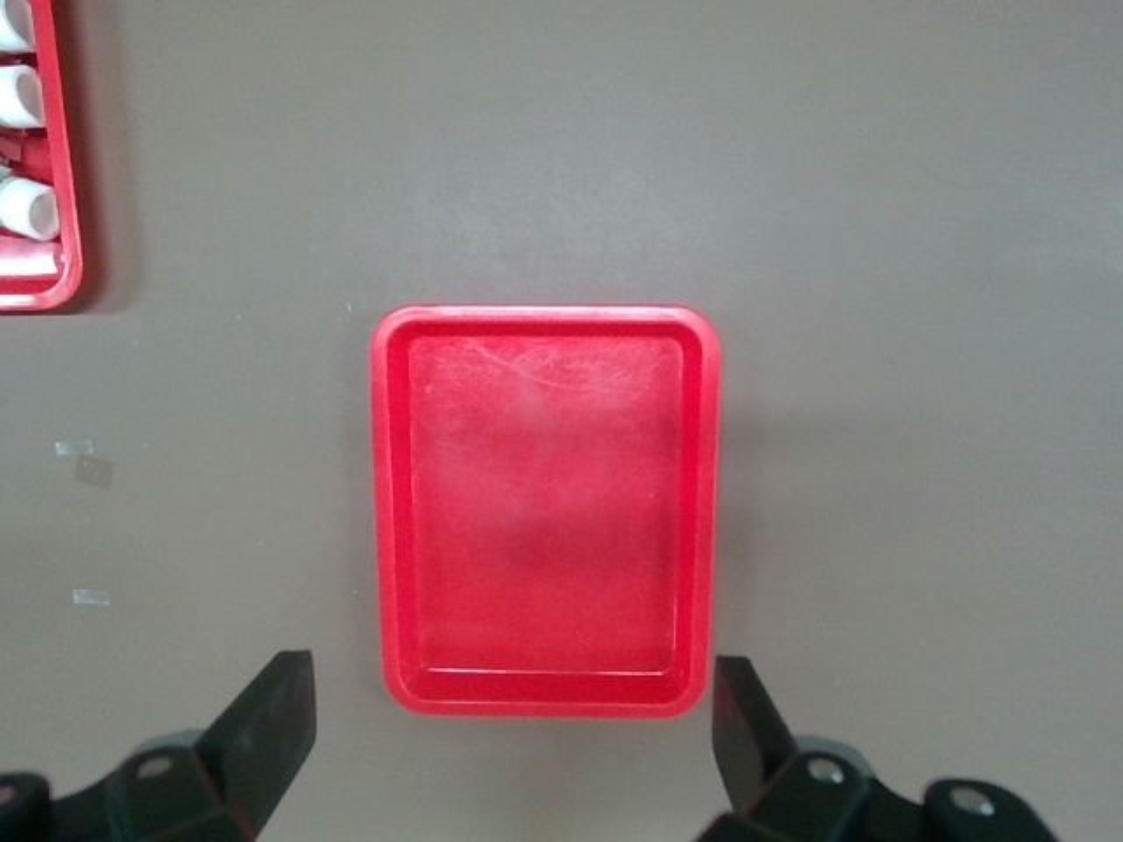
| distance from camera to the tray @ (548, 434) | 551 millimetres |
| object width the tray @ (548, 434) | 266 millimetres |
